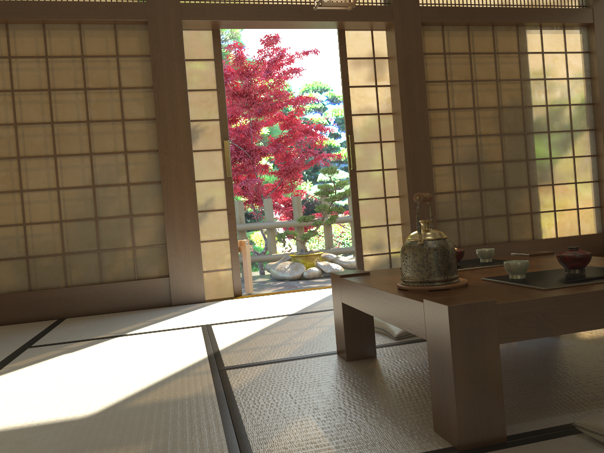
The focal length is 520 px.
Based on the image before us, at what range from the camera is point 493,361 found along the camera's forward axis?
4.17ft

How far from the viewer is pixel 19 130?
3915 mm

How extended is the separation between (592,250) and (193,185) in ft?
12.4

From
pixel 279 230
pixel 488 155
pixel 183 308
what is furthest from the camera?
pixel 279 230

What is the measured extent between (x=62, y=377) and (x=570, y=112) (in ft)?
15.9

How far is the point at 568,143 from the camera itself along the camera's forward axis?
5.00 metres

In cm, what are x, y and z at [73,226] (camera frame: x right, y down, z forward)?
(-175, 0, 400)

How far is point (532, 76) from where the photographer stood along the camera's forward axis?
16.1ft

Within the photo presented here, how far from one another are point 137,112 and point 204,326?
193cm

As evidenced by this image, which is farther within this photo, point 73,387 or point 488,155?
point 488,155

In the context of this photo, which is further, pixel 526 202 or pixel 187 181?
pixel 526 202

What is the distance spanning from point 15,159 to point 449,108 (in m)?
3.61

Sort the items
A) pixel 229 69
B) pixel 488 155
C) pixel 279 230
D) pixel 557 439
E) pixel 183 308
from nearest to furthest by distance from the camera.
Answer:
pixel 557 439 < pixel 183 308 < pixel 488 155 < pixel 229 69 < pixel 279 230

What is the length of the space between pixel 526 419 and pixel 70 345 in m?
2.37

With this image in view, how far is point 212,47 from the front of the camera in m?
4.35

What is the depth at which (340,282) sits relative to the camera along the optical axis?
6.84 ft

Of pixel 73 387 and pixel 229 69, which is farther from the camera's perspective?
pixel 229 69

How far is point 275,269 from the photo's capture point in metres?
6.24

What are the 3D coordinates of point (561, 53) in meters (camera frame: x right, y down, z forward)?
(2.48, -1.65, 4.99)

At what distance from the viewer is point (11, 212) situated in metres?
3.90

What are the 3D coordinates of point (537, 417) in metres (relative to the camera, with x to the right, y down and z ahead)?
(0.63, 0.51, 1.41)

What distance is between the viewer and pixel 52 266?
13.0ft

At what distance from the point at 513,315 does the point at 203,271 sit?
3.32 metres
